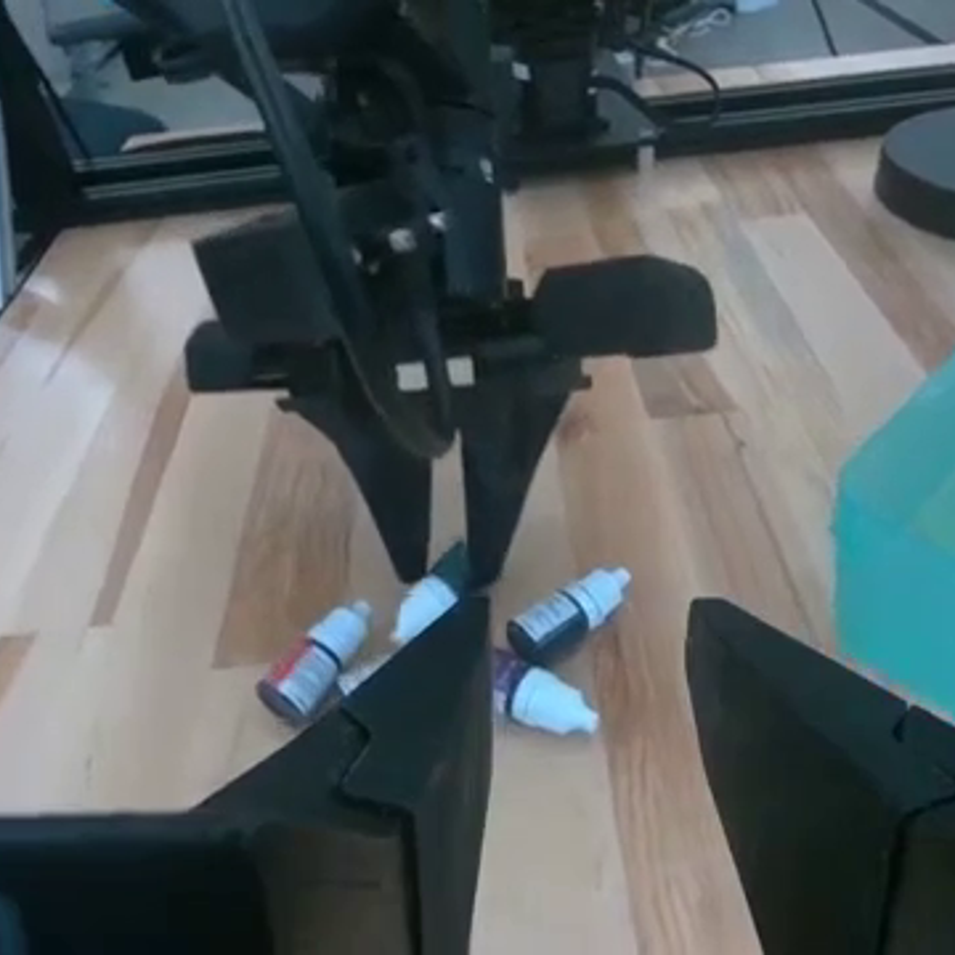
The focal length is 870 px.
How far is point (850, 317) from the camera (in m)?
0.436
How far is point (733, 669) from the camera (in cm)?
8.8
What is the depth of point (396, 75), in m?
0.247
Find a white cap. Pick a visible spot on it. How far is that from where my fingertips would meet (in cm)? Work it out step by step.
Where the fingertips would meet: at (592, 629), depth ≈ 10.9 cm
White cap: at (550, 706), depth ≈ 26.6 cm
Ahead = object depth - fingertip depth = 26.6 - 10.9 = 15.7 cm
Right of the fingertips ≈ 0.2 cm
Down from the fingertips ≈ 5.1 cm
Total distance = sqrt(ahead^2 + right^2 + down^2) = sqrt(15.7^2 + 0.2^2 + 5.1^2) = 16.5 cm
